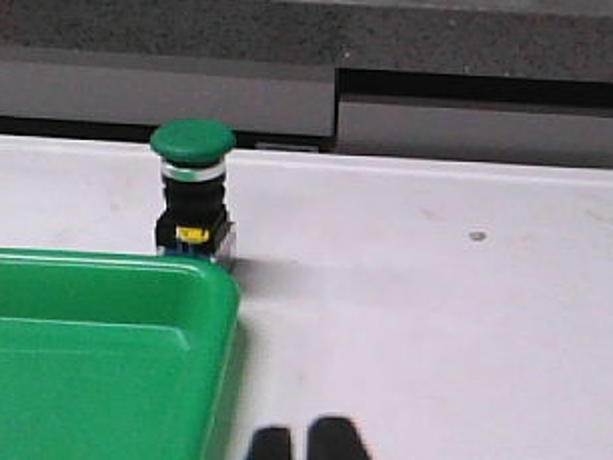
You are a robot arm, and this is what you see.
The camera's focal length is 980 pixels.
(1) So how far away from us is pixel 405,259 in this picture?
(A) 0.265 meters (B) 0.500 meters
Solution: B
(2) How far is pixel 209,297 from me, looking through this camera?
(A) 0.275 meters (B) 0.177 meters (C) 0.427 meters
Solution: C
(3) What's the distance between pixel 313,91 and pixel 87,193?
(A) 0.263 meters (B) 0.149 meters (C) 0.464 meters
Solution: B
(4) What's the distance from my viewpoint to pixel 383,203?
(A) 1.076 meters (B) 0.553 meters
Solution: B
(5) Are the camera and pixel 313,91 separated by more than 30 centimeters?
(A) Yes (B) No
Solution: A
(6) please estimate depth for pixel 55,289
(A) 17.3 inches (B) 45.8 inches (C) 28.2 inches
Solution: A
